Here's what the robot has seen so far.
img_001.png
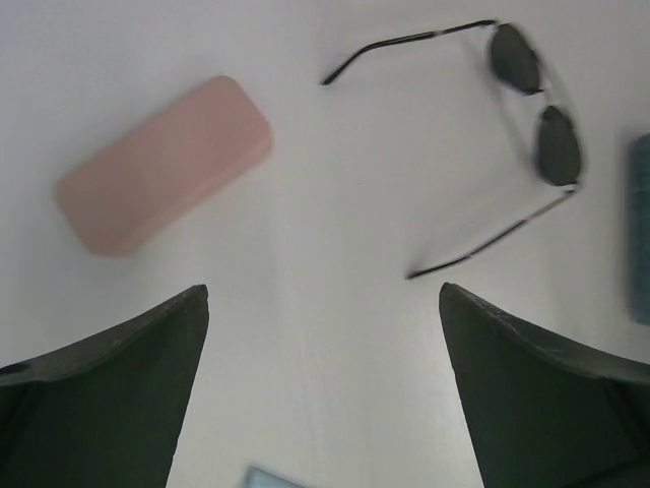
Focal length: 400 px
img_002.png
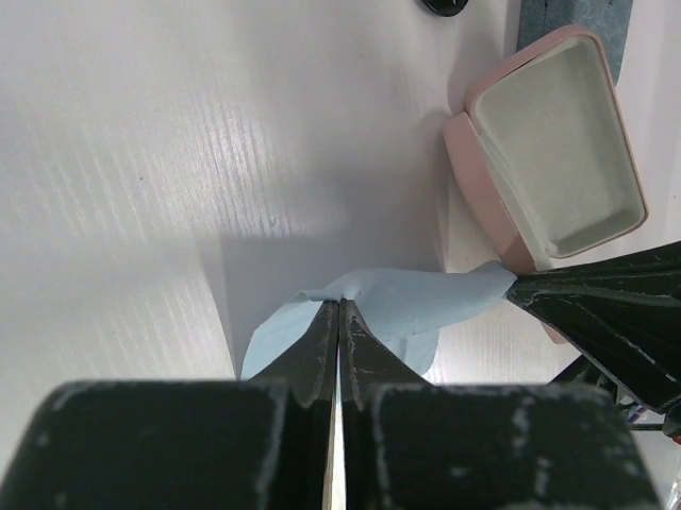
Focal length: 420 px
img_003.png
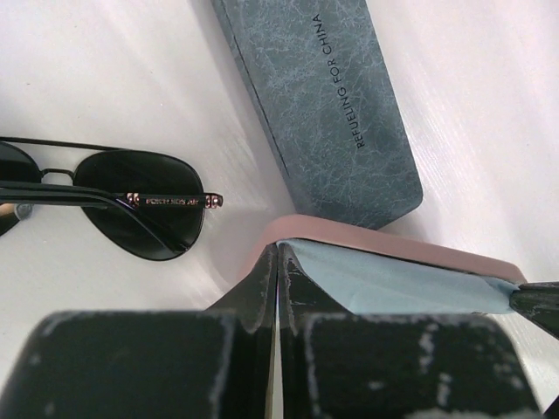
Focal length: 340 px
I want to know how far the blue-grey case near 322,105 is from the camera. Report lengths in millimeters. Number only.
170
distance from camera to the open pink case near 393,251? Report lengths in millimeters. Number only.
162
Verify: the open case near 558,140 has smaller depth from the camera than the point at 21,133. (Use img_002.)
No.
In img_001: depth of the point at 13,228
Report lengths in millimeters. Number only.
310
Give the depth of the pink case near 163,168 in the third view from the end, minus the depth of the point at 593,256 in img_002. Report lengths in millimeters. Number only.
-74
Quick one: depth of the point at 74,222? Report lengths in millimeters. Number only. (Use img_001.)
284
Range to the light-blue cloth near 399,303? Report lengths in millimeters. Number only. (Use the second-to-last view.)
188
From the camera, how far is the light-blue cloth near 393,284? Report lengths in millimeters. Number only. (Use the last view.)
171
